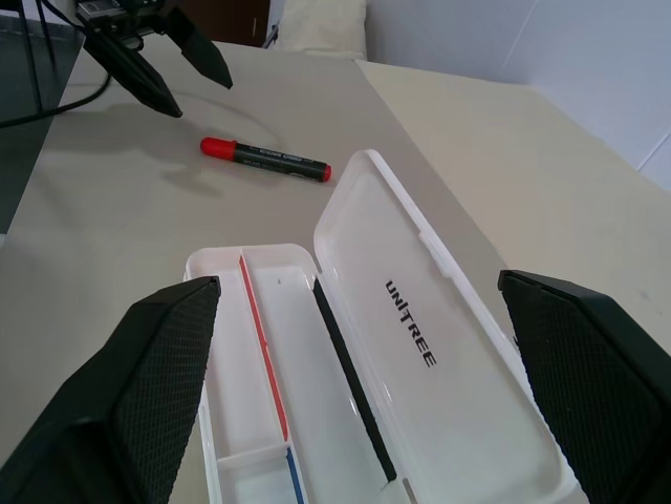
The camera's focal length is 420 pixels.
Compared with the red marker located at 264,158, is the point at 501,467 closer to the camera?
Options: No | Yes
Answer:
Yes
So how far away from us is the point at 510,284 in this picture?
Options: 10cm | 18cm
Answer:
10cm
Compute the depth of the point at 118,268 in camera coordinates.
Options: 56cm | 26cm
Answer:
26cm
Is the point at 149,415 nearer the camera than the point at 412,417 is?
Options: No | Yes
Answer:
Yes
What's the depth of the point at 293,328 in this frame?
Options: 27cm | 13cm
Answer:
27cm
